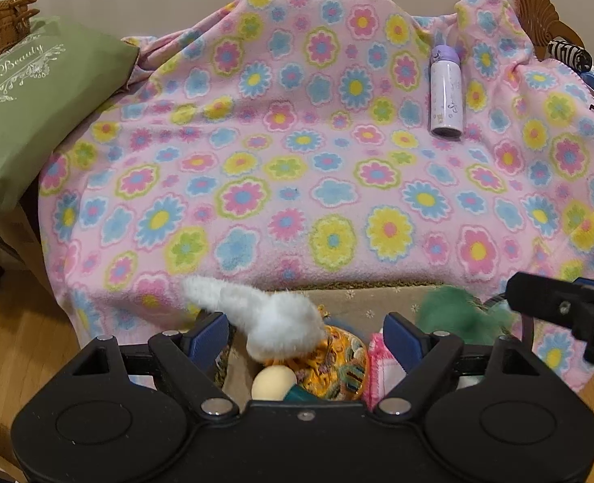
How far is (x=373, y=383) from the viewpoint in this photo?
0.23 metres

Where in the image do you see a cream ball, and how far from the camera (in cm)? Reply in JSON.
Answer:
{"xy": [272, 383], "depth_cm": 19.1}

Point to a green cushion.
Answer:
[33, 116]

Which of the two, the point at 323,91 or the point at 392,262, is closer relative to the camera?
the point at 392,262

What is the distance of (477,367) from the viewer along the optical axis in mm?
83

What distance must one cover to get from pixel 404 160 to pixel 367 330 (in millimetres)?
268

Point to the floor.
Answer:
(13, 327)

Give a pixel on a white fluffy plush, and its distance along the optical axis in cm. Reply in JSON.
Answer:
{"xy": [272, 318], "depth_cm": 19.7}

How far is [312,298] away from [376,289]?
6.5cm

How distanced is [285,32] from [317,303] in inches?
18.87

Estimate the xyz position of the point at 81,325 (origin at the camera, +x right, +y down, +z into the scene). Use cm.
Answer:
(-27.8, 10.6, 30.5)

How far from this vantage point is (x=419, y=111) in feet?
1.66

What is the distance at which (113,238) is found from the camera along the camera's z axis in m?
0.33

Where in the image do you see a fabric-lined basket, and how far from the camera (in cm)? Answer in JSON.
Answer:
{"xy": [369, 303], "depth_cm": 29.5}

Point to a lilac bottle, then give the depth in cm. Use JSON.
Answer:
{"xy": [446, 91], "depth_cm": 45.6}

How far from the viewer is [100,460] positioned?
36 millimetres

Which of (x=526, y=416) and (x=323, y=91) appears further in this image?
(x=323, y=91)

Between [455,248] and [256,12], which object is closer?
[455,248]

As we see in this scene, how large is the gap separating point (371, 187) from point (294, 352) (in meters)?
0.25

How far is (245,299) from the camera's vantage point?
0.658ft

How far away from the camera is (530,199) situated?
0.35m

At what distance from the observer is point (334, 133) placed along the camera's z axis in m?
0.50

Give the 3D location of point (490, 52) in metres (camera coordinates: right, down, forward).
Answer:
(0.365, -0.366, 0.404)
